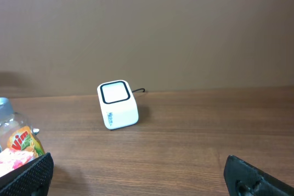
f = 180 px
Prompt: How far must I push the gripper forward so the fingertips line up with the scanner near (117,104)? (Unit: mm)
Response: The scanner near (117,104): 326 mm.

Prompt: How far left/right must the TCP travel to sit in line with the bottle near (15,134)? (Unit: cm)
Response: Probably 20.2 cm to the left.

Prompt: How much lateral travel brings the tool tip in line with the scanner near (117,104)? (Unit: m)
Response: That's 0.055 m to the left.

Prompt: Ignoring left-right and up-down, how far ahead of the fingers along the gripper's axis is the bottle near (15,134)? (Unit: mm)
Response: That'd be 162 mm.

